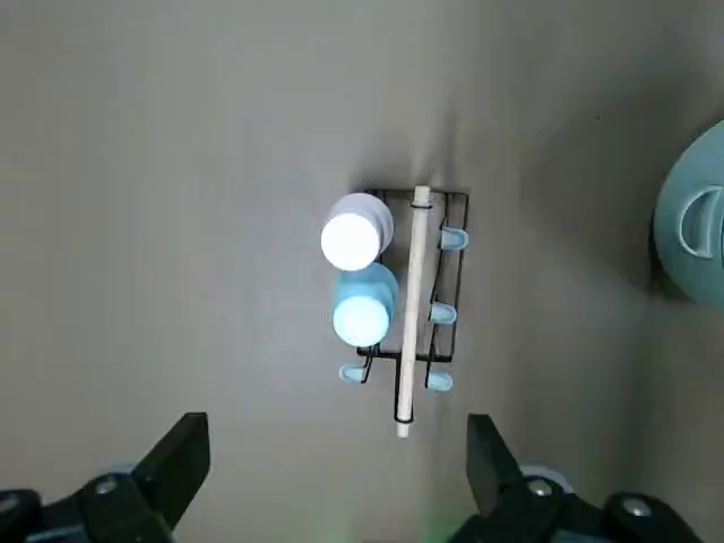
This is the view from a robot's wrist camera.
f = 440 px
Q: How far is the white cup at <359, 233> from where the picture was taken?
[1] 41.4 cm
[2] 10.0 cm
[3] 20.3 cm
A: [1] 41.4 cm
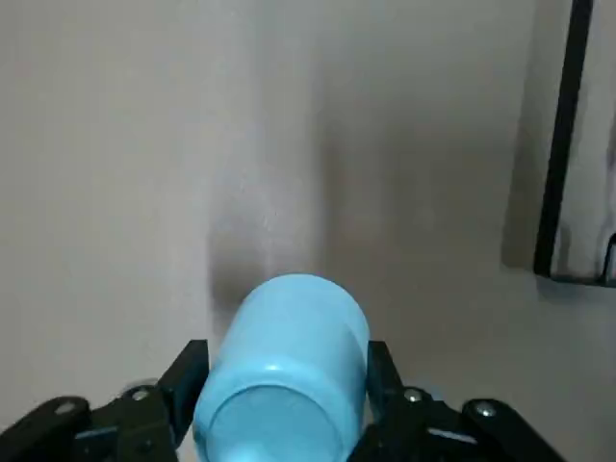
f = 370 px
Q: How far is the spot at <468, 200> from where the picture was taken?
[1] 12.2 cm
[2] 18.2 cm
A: [2] 18.2 cm
